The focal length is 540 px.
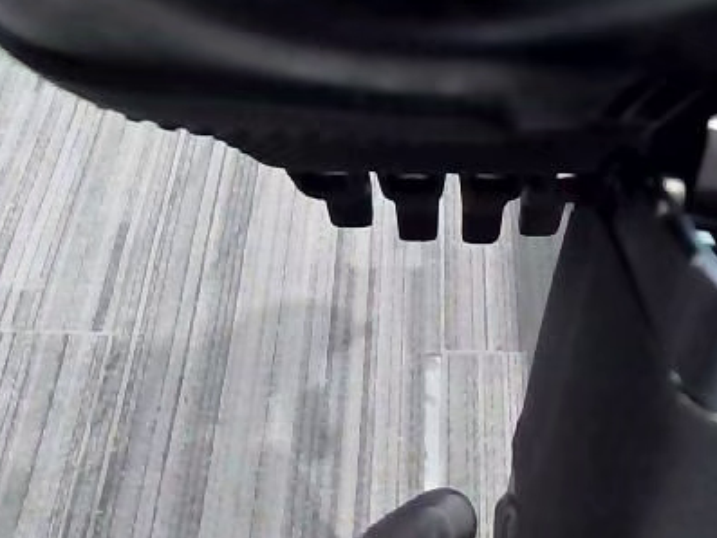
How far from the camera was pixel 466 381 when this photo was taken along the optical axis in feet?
2.022

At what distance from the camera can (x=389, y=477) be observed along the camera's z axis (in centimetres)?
57.5

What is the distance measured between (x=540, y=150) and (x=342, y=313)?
23.43 inches

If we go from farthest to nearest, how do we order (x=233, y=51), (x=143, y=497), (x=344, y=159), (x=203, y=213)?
1. (x=203, y=213)
2. (x=143, y=497)
3. (x=344, y=159)
4. (x=233, y=51)

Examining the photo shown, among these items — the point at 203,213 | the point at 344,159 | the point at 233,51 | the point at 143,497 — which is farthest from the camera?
the point at 203,213

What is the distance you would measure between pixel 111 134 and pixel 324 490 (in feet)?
1.694

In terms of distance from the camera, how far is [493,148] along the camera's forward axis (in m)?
0.062

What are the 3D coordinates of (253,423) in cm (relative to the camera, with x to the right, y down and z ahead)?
(-10.7, 16.3, 59.9)

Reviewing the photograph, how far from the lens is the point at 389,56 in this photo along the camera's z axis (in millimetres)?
48

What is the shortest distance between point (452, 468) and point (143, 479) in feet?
1.018

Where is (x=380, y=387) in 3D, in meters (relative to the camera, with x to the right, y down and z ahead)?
(0.026, 0.134, 0.613)

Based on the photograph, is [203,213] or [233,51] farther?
[203,213]

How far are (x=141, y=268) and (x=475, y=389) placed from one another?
16.08 inches

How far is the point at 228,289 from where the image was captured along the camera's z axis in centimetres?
66.0

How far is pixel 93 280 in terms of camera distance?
67.0 cm

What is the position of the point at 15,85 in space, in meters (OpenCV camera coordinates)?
(-0.433, -0.236, 0.781)

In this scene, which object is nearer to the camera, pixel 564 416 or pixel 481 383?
pixel 564 416

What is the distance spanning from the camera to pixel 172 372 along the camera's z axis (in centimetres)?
62.4

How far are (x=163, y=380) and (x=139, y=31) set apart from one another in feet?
2.015

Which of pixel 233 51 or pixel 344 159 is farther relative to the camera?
pixel 344 159

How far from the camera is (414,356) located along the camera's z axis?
2.064 ft

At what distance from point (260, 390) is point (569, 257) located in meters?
0.576

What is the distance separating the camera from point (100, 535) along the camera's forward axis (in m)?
0.566
